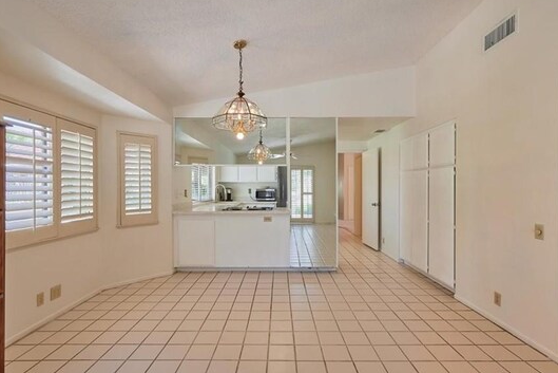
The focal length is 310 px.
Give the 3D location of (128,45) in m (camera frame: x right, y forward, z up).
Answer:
(-1.36, 2.83, 1.27)

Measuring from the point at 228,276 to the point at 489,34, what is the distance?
431cm

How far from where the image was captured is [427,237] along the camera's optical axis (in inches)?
160

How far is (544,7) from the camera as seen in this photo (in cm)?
216

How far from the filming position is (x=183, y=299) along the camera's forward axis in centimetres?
366

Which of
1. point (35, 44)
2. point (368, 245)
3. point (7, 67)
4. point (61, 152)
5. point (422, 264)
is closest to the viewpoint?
point (35, 44)

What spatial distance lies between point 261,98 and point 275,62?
1.09 meters

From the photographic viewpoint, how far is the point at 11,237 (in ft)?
9.17

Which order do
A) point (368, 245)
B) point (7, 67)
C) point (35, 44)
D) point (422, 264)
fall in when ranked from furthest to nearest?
point (368, 245)
point (422, 264)
point (7, 67)
point (35, 44)

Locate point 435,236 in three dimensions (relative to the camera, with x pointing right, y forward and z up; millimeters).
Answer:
(2045, 3871, -646)

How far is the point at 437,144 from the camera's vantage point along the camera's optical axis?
3773 millimetres

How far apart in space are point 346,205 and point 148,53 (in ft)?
29.2

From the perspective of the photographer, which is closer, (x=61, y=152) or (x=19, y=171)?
(x=19, y=171)

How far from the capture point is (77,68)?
102 inches

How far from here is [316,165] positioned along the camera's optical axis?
4931 millimetres

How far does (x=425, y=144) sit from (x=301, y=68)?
199 centimetres

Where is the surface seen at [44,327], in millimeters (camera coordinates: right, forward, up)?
(-2182, 3079, -1311)

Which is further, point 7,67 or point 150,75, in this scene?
point 150,75

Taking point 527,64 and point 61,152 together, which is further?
point 61,152

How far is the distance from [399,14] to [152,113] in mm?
3139

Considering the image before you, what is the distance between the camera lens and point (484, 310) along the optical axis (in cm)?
293

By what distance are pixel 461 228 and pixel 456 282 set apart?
0.65 meters

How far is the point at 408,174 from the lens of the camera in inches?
182
